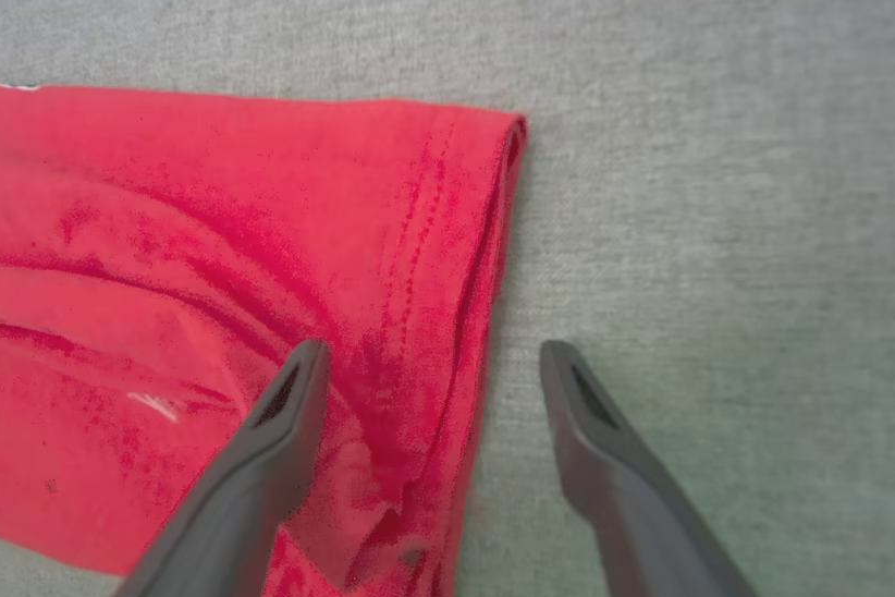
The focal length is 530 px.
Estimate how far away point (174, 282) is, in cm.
13.1
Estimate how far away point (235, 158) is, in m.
0.132
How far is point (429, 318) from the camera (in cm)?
11.4
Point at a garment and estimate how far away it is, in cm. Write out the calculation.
Pixel: (46, 262)
Endpoints: (69, 562), (135, 92)
Apparent span = √((135 − 69)² + (562 − 92)²) = 475 px
Real span ≈ 13.4 cm
Depth = focal length × real span / apparent span = 530 × 13.4 / 475 = 15.0 cm
